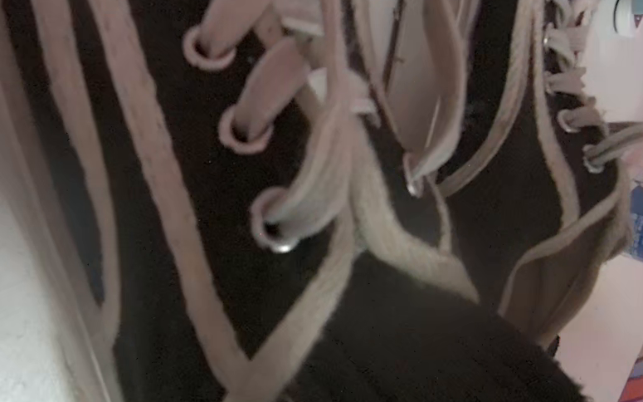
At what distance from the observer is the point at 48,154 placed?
9.5 centimetres

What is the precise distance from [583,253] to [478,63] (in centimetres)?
7.6

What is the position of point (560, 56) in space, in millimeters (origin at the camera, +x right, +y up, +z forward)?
(78, 45, 202)

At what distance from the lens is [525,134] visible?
0.181 metres

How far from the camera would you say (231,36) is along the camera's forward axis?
94mm

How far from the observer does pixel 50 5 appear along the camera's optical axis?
0.282 feet

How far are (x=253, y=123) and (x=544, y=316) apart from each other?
163 millimetres

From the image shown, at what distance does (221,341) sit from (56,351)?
0.245 ft

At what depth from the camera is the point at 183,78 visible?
3.61 inches

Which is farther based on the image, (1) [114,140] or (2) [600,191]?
(2) [600,191]

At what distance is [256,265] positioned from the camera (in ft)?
0.319

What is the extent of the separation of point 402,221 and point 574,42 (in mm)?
134

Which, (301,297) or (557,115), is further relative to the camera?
(557,115)

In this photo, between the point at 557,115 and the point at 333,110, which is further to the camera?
the point at 557,115

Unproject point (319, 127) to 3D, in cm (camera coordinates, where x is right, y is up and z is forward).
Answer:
(-0.1, 1.2, 9.7)

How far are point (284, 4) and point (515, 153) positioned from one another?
105 millimetres

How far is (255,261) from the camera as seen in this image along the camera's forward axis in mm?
97

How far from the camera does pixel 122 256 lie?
0.096 meters

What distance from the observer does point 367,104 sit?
0.363 feet

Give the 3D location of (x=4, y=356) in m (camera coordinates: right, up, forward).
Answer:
(-0.082, -0.038, 0.132)

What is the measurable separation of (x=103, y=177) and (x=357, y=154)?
4.6 centimetres
